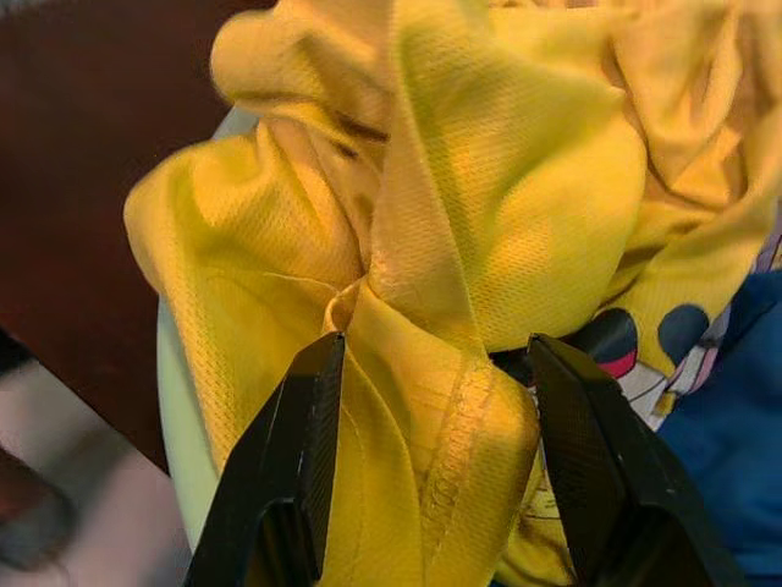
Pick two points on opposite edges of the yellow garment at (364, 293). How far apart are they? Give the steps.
Actual size: about 14.6 cm
Edge pixels: (160, 293), (732, 293)
Apparent size = 732 - 160 = 572 px
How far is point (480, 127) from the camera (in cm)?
10.2
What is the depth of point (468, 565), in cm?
10.4
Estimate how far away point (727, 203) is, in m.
0.141
